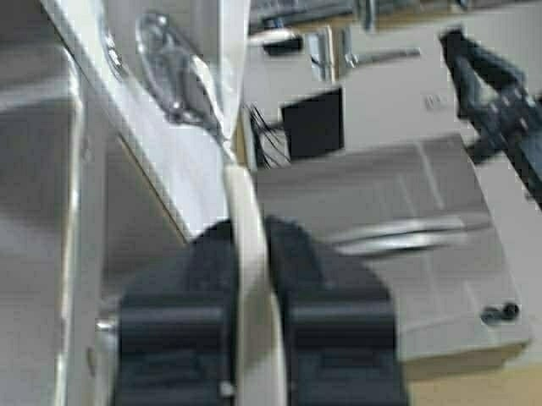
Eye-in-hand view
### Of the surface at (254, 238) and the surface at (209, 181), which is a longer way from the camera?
The surface at (209, 181).

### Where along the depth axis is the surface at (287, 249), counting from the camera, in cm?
Approximately 10.7 centimeters.

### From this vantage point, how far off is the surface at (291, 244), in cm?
Approximately 10.9 centimeters.

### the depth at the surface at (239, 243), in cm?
Approximately 11.6 centimeters.

